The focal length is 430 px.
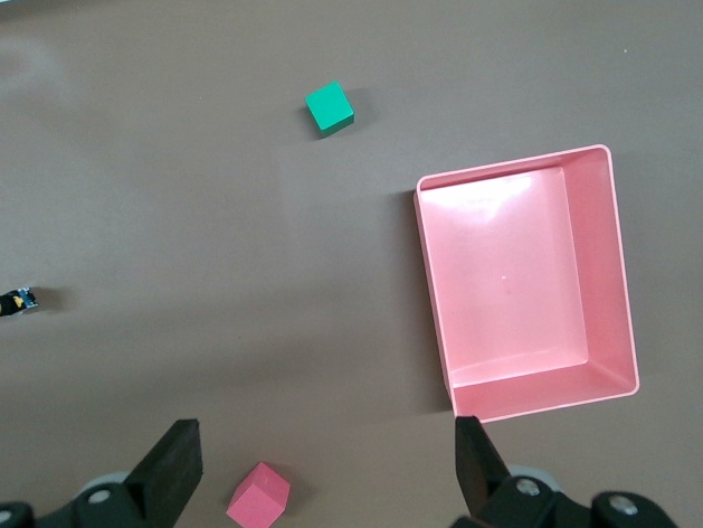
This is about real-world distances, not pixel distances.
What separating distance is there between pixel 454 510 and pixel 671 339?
1.380ft

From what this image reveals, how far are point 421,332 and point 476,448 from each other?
0.52 meters

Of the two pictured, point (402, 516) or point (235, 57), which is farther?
point (402, 516)

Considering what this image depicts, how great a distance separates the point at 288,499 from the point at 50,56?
2.402 ft

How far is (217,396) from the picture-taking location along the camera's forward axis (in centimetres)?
65.1

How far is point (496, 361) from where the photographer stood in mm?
641

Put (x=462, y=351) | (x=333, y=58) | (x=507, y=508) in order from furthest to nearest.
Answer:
(x=462, y=351)
(x=333, y=58)
(x=507, y=508)

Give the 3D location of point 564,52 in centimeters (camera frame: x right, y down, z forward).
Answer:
(29.9, -29.6, 59.7)

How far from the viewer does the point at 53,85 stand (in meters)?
0.61

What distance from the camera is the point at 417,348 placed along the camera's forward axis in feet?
2.10

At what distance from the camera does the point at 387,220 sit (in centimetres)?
62.3

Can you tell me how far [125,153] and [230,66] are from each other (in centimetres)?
19.4

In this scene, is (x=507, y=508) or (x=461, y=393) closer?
(x=507, y=508)

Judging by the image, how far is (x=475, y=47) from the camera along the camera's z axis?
0.60 meters

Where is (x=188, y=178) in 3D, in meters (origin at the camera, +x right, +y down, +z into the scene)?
(-0.233, -0.122, 0.619)

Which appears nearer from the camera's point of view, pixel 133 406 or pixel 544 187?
pixel 544 187

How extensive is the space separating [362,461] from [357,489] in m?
0.05

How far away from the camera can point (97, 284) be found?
636 mm

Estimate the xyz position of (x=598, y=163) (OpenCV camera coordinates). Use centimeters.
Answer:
(31.3, -12.7, 54.0)

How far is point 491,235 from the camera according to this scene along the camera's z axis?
0.62 meters

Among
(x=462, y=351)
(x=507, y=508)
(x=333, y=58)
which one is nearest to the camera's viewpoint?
(x=507, y=508)

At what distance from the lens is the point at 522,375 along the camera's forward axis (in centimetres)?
64.2

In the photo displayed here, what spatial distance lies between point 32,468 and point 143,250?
38.5cm
